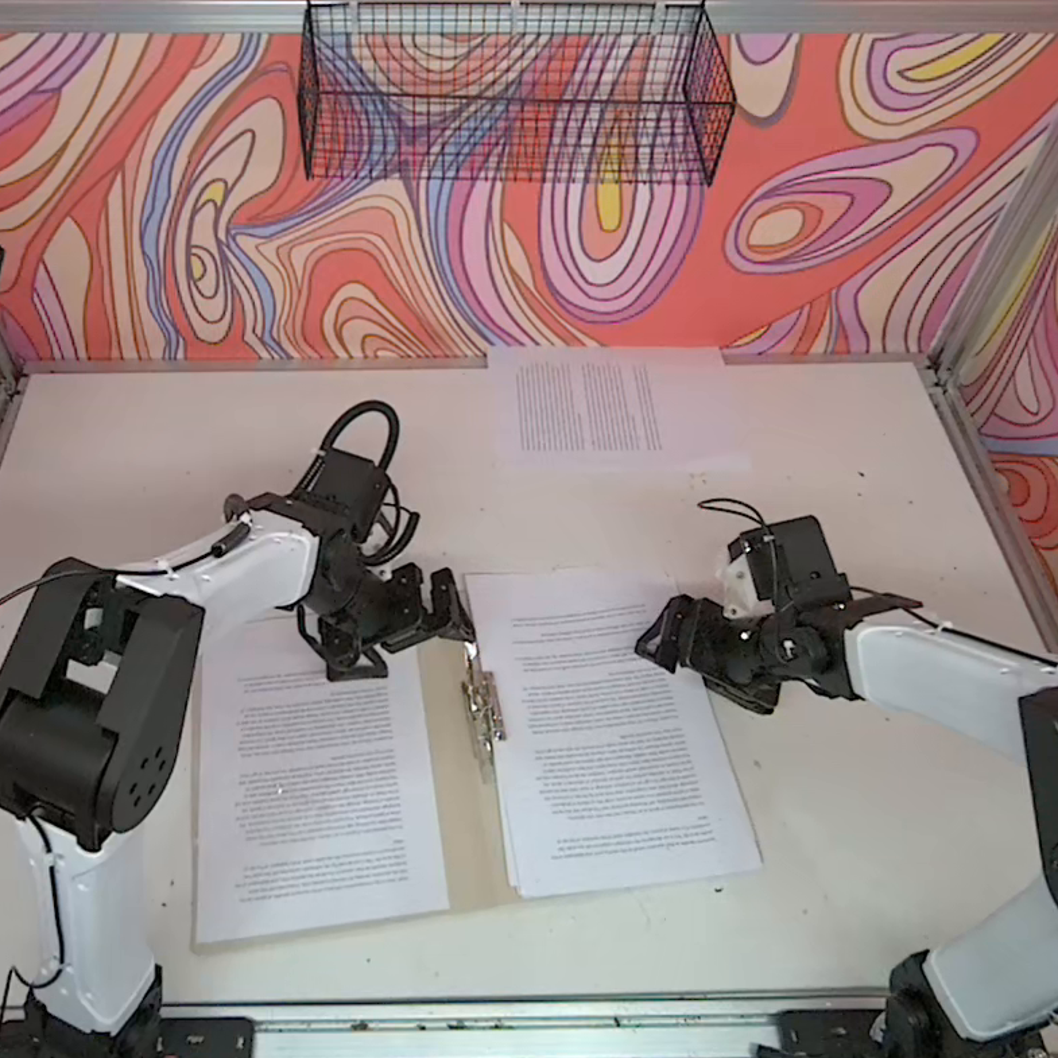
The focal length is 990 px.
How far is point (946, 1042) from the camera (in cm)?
65.3
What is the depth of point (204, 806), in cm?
88.1
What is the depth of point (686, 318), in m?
1.24
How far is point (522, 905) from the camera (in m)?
0.82
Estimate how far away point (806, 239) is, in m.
1.15
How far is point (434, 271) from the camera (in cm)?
118.8
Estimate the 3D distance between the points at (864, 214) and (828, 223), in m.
0.04
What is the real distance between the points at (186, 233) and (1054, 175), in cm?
95.1
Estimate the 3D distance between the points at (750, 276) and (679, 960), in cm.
75.6
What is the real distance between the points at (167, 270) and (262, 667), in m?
0.49
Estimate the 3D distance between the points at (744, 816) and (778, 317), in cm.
63.6
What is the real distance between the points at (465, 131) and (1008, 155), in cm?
59.2
